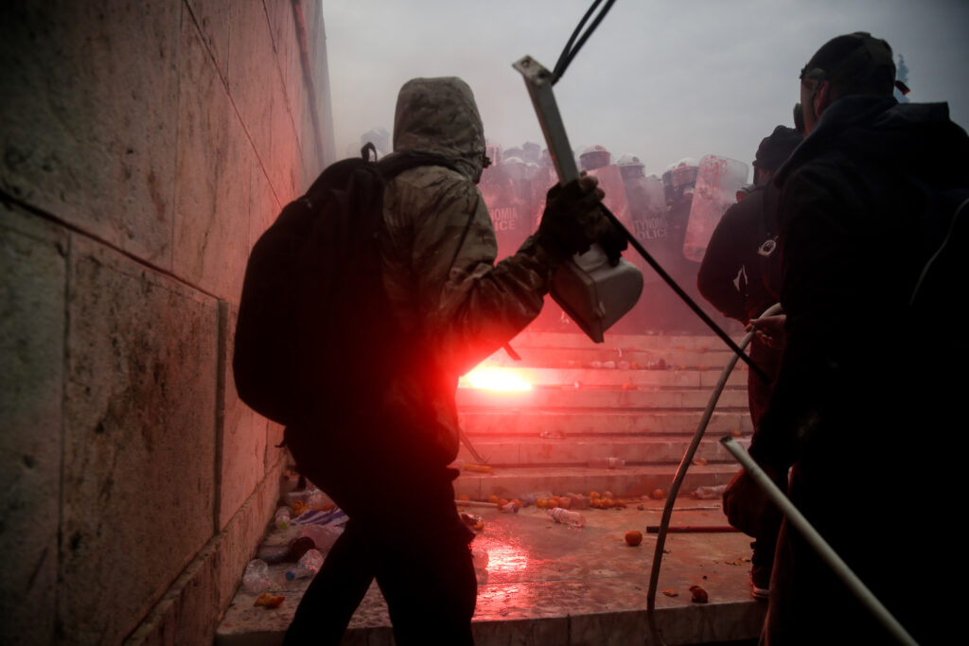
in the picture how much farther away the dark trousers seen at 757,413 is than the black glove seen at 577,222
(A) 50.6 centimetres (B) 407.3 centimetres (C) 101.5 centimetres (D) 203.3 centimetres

(C)

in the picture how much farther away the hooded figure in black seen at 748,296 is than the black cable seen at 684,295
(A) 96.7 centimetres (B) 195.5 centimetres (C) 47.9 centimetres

(A)

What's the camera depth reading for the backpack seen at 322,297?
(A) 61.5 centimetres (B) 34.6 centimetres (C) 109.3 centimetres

(C)

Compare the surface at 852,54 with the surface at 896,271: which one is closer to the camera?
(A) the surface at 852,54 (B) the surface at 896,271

(B)

